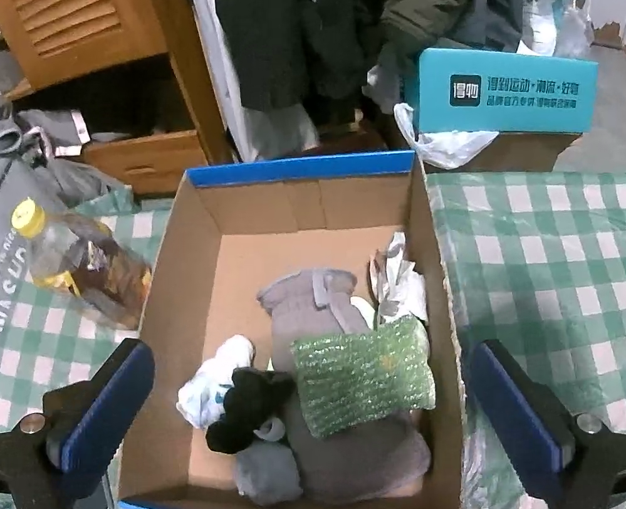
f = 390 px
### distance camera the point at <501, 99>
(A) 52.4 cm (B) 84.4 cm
A

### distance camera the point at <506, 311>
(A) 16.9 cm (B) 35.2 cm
B

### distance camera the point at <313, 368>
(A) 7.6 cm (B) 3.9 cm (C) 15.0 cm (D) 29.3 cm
D

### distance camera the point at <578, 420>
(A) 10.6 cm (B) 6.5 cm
B

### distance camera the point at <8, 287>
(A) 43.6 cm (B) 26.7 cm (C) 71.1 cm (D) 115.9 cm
A

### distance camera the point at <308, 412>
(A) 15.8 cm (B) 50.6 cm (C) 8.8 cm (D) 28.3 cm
D

